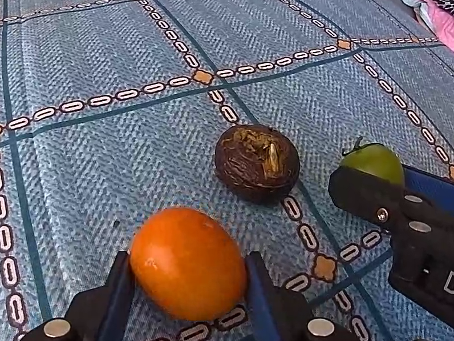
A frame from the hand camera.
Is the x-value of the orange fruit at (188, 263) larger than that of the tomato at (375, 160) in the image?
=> No.
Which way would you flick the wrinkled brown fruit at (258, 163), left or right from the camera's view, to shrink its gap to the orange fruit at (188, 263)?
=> Left.
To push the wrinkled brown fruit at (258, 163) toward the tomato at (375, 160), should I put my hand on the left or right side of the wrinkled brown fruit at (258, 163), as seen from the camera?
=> Left.
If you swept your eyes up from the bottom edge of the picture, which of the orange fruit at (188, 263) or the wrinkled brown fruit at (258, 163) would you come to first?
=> The orange fruit.
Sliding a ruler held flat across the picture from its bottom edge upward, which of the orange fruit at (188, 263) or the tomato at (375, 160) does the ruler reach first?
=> The orange fruit.
